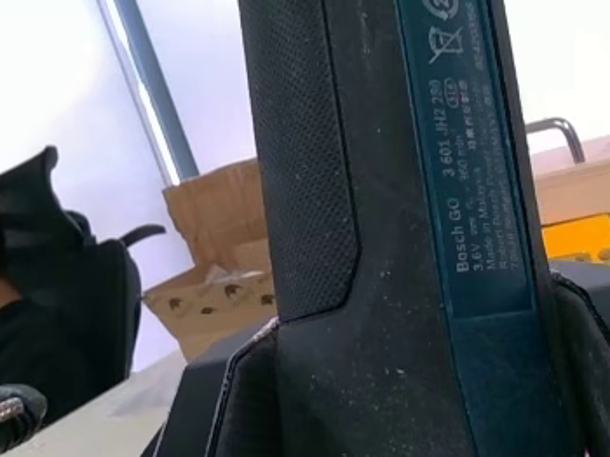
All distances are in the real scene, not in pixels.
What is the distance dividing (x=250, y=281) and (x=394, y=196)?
0.436 meters

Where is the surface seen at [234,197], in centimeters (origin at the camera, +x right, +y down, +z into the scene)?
(-6.4, -2.8, 65.4)

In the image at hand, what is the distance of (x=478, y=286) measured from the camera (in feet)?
0.249

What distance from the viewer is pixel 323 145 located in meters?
0.082

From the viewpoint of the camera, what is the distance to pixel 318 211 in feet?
0.268

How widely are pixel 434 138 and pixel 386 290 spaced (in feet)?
0.059

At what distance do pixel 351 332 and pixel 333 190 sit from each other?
0.055 ft

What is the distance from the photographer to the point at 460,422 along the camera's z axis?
73mm

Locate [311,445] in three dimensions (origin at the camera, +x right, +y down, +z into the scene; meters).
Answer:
(0.001, 0.026, 0.080)

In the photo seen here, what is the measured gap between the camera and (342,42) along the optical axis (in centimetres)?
8.0

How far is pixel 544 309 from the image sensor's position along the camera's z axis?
77mm

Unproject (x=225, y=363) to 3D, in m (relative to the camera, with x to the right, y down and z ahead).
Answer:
(-0.009, 0.016, 0.082)

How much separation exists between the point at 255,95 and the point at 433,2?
0.99 inches

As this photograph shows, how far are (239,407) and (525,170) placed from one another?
4.3 cm

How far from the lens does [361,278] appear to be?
7.9cm

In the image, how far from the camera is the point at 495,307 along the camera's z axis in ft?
0.248

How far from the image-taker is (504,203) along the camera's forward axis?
0.078 metres
